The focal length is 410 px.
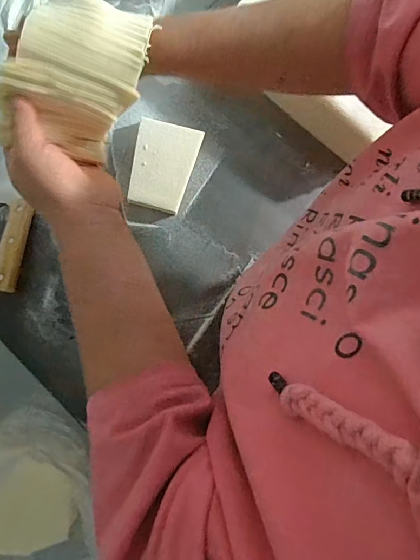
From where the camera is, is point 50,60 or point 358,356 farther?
point 50,60

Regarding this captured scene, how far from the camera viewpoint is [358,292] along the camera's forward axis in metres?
0.23

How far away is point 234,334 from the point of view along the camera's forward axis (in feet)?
1.05

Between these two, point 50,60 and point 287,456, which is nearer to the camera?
point 287,456

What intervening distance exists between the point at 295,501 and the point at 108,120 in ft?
0.89

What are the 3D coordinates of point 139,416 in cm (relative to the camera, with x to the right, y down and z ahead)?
(-4.8, 8.3, 29.1)

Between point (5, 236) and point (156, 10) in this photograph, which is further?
point (156, 10)

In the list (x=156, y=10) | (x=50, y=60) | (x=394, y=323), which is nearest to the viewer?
(x=394, y=323)

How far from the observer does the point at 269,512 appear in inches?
8.05

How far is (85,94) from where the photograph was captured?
0.943ft

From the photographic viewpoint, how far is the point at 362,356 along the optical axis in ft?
0.74

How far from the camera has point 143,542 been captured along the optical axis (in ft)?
0.82

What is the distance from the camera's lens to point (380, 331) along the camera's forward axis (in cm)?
20.9

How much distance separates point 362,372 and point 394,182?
12.2cm

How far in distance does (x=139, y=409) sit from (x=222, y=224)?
0.30 m

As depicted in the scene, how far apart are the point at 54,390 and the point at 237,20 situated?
1.477 ft

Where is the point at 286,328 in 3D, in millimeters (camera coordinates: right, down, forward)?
(46, 24, 275)

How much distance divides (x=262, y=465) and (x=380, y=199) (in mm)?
171

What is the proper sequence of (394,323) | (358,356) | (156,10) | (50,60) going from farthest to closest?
(156,10)
(50,60)
(358,356)
(394,323)

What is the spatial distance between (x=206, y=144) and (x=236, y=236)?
0.13 metres

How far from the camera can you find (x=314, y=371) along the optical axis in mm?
243

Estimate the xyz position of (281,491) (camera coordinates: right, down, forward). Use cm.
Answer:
(2.9, 8.8, 20.7)

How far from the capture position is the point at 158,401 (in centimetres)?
29.6
